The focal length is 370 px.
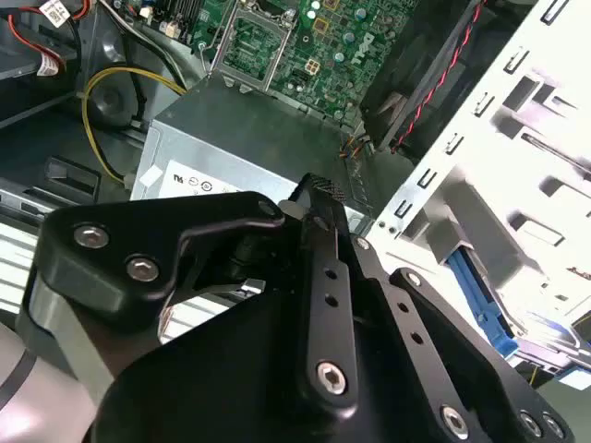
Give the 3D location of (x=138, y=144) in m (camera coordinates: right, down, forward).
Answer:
(-0.155, -0.075, 0.363)

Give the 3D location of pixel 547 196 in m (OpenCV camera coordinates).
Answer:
(0.265, -0.025, 0.379)

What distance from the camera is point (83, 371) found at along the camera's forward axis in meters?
0.067

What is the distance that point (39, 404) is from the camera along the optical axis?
0.387 m

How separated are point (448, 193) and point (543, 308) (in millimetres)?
141

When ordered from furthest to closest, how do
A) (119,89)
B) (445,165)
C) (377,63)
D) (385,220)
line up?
1. (119,89)
2. (377,63)
3. (385,220)
4. (445,165)

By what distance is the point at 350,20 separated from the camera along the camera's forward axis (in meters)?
0.293

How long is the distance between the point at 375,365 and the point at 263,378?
0.027 m

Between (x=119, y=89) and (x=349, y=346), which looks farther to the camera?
(x=119, y=89)

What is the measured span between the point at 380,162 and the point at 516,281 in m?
0.131

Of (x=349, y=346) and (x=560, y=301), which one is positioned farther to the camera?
(x=560, y=301)

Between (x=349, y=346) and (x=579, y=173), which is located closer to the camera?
(x=349, y=346)

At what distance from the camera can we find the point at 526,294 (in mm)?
271

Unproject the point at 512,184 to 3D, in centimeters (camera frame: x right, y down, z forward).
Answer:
(22.5, -3.7, 37.4)

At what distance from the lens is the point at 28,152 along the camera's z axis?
10.37 inches

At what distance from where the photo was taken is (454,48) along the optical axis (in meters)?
0.172

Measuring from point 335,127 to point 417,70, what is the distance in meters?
0.144

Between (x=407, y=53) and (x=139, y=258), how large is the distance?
216 mm

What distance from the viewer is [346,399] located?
0.200 feet

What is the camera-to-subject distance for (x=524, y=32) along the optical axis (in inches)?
6.11

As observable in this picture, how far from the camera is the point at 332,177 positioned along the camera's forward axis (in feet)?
0.822

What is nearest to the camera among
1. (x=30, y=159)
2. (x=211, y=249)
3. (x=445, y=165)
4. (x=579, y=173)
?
(x=211, y=249)

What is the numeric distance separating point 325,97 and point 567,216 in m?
0.294
